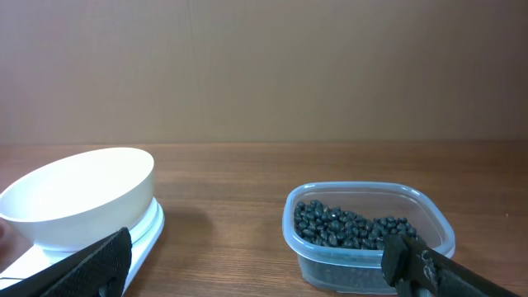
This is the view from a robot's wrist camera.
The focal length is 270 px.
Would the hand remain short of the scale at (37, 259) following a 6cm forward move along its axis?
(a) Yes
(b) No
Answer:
a
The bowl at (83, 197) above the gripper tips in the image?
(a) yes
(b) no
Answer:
a
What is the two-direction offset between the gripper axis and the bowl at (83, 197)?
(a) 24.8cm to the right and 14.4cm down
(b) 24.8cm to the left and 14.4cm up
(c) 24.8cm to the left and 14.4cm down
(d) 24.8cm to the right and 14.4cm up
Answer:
c
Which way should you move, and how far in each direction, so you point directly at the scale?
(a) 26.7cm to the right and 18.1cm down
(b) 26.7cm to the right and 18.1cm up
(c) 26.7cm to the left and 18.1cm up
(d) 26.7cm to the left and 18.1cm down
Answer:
d
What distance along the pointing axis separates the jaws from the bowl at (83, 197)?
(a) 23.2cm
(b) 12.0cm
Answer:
a
